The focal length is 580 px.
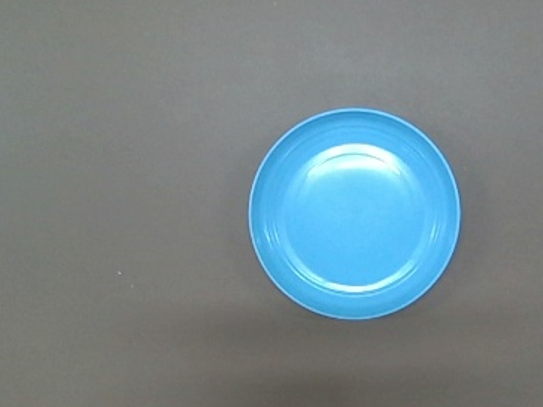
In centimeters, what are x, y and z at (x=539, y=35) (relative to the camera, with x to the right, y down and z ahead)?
(25.1, -15.8, 52.8)

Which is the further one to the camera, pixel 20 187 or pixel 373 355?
pixel 20 187

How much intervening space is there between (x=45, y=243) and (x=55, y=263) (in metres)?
0.022

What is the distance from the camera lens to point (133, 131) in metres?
0.585

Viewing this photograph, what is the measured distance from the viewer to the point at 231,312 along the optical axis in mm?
579

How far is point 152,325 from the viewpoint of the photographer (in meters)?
0.590

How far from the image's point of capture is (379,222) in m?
0.551

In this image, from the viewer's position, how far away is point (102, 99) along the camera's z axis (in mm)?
588

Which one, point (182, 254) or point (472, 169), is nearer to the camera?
point (472, 169)

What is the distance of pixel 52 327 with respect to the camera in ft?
1.984

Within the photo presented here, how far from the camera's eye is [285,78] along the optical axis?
0.563 meters

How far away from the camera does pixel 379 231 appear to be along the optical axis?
55.1 centimetres

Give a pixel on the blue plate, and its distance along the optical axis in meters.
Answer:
(355,213), 0.554 meters

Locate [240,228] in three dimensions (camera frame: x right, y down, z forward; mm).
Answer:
(-29, 26, 575)

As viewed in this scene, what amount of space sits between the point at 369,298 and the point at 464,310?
0.097m

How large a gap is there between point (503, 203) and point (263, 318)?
0.856 feet

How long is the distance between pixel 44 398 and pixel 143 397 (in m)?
0.105
